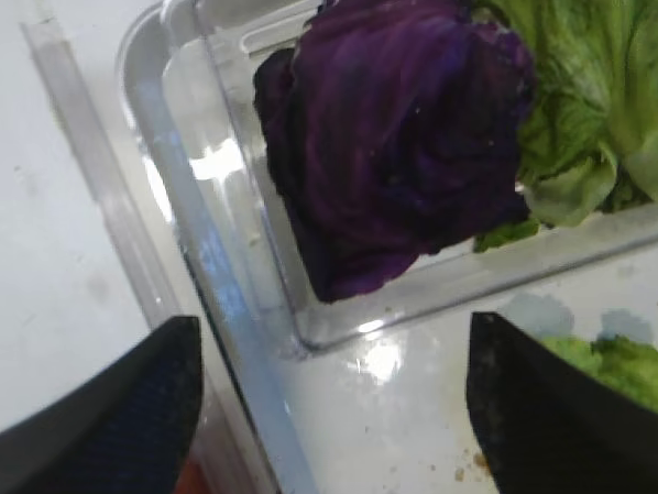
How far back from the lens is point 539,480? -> 8.5 cm
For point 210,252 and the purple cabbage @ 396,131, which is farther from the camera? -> point 210,252
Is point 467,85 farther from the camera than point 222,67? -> no
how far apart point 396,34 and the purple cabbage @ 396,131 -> 3.2 cm
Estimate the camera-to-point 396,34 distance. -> 18.1 cm
